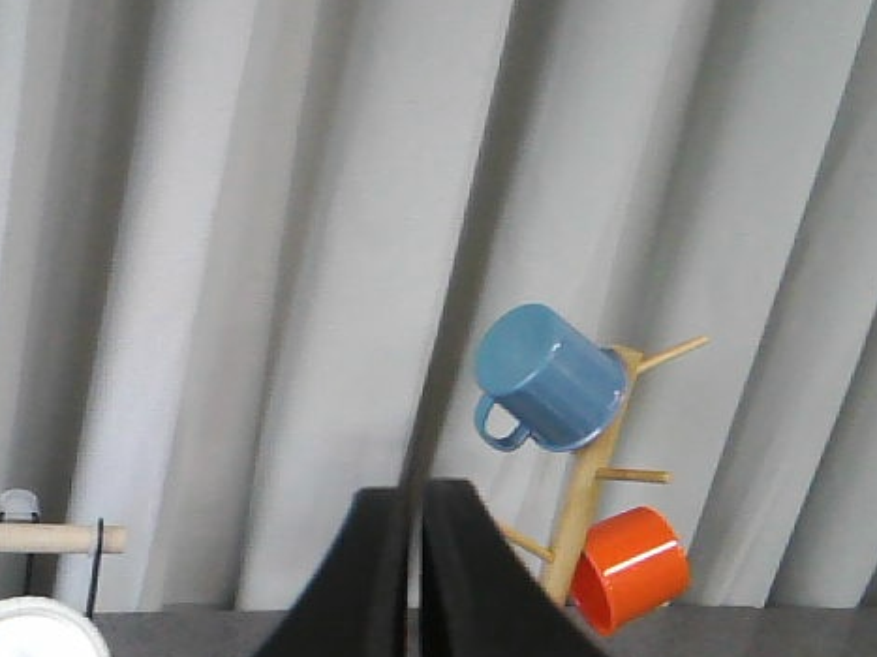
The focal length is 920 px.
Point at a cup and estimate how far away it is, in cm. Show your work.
Location: (560, 383)
Edge pixels: (477, 378), (628, 378)
Size in pixels = 628 − 477 = 151 px
Physical size ≈ 9.3 cm
Depth = focal length × physical size / size in pixels = 920 × 9.3 / 151 = 56.7 cm
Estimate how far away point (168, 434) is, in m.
0.63
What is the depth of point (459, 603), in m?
0.08
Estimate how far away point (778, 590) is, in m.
0.89
